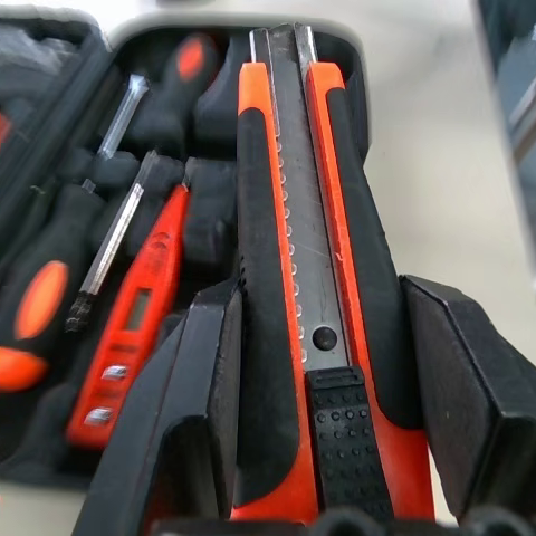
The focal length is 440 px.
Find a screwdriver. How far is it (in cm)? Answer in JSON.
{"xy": [149, 287], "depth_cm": 15.7}
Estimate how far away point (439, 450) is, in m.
0.070
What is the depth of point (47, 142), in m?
0.199
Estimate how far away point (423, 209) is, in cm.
20.6
